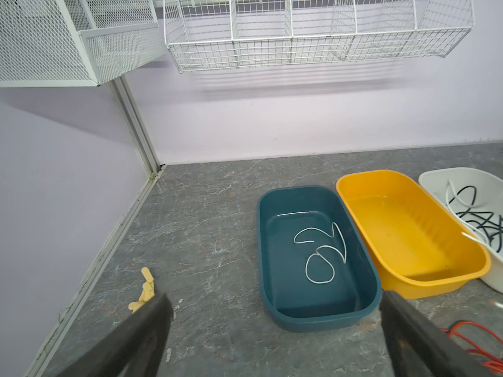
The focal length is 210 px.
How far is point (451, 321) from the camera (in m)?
0.30
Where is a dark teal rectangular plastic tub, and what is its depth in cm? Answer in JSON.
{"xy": [307, 307], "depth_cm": 32.4}
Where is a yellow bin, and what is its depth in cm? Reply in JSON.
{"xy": [427, 259], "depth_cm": 37.3}
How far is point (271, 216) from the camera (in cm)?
45.7
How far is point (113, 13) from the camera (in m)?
0.44
